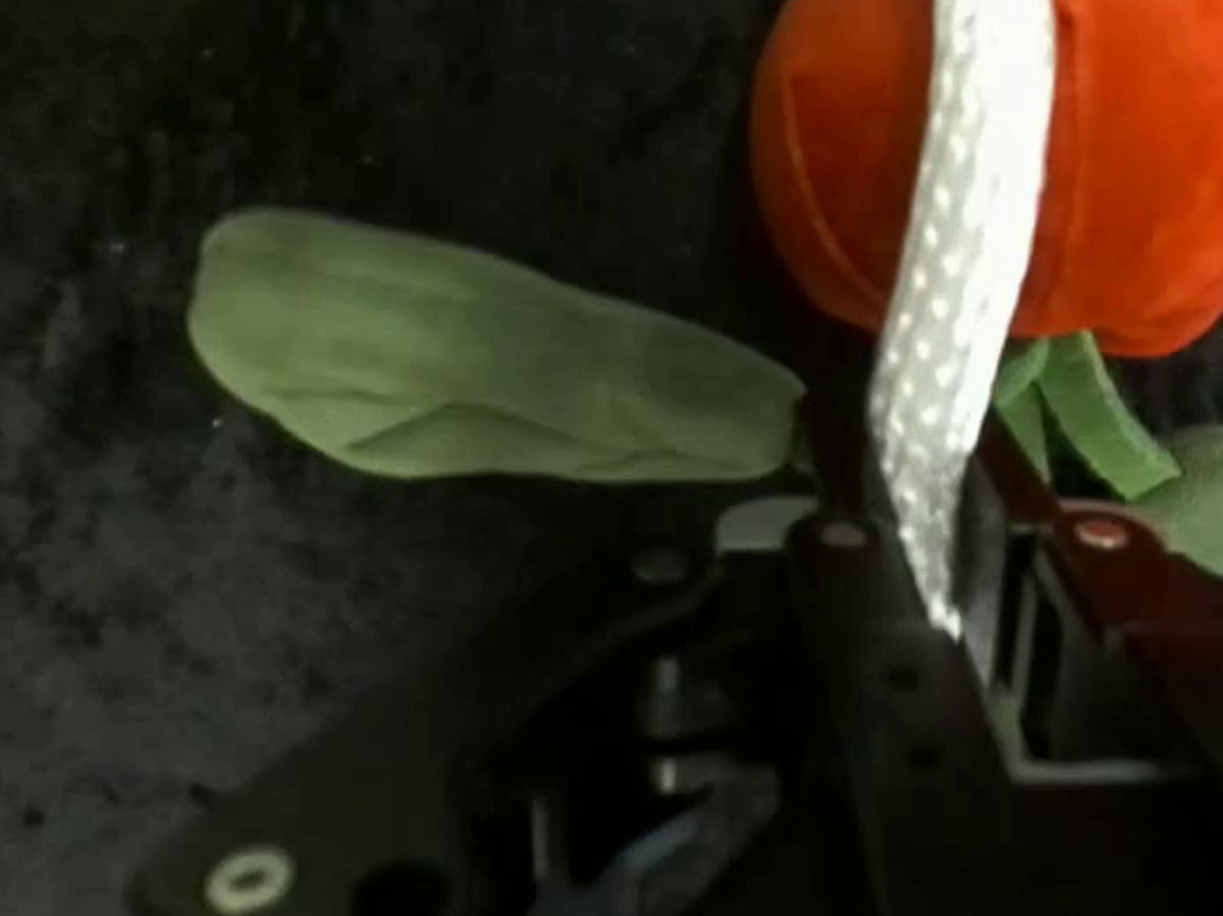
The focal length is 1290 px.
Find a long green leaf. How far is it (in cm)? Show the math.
Position in the image: (489, 359)
Endpoints: (476, 476), (520, 265)
Size in pixels = sqrt((520 - 476)^2 + (476 - 265)^2) = 216 px
Real size ≈ 3.2 cm
Distance = focal length * real size / size in pixels = 1290 * 3.2 / 216 = 19.1 cm
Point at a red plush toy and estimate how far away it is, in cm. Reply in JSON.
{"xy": [1169, 119], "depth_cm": 17.0}
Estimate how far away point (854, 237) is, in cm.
18.1
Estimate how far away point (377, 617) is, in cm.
20.6
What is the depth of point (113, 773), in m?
0.198
